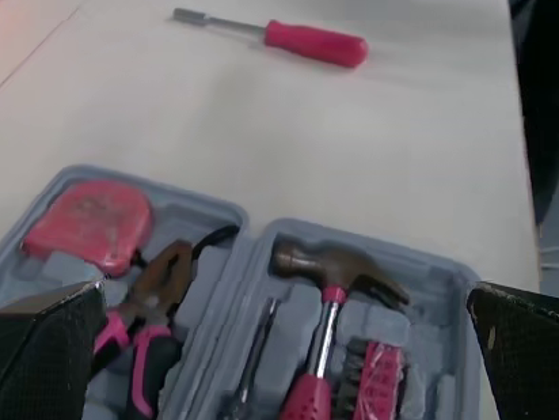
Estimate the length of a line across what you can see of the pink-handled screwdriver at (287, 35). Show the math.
Real size ≈ 17.7 cm
Opposite edges: (177, 8), (366, 55)
Apparent size = sqrt((366 - 177)^2 + (55 - 8)^2) = 195 px
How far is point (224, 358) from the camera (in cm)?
24.9
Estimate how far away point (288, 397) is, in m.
0.243
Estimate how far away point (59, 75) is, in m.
0.418
